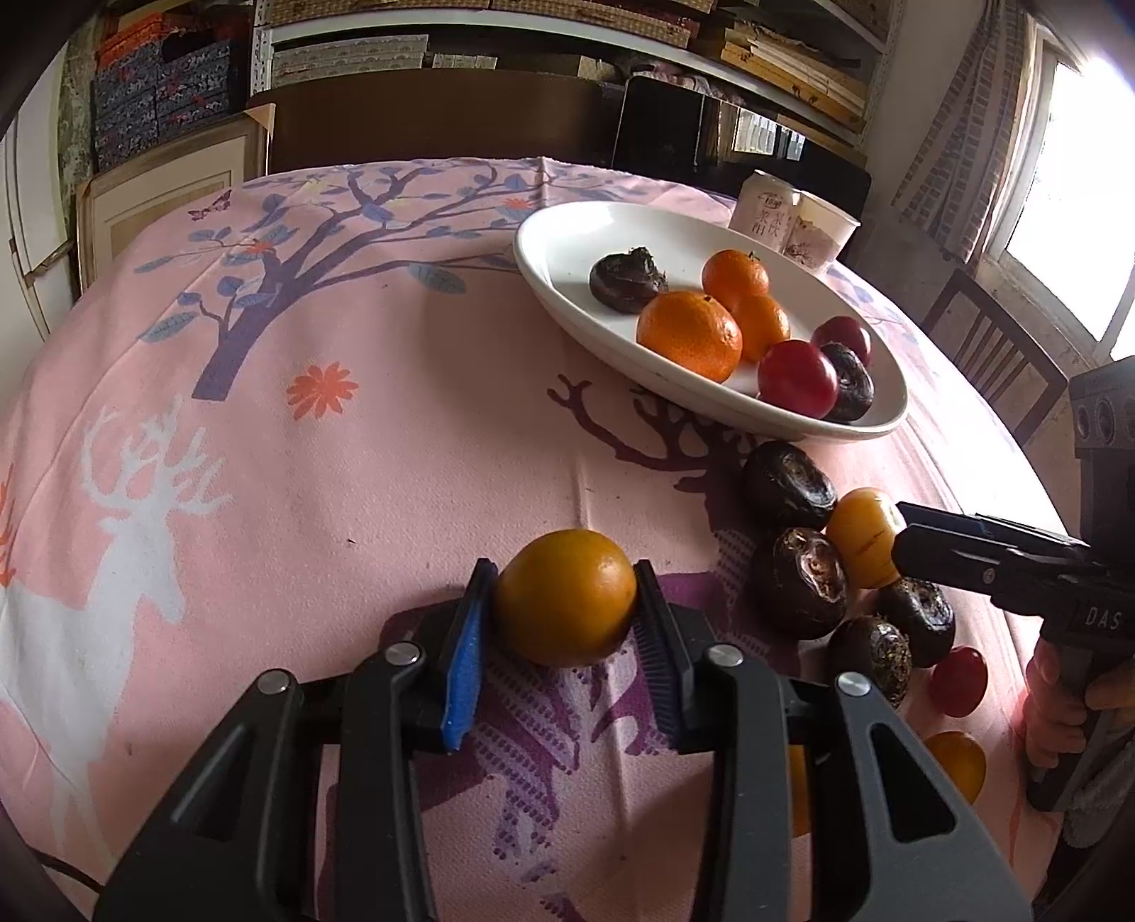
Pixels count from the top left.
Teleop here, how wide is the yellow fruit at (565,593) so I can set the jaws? 3.3 centimeters
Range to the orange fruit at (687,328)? 16.2 centimeters
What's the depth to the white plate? 25.0 centimeters
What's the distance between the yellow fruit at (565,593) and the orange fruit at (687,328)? 11.7 centimeters
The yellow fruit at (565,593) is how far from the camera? 9.5 centimeters
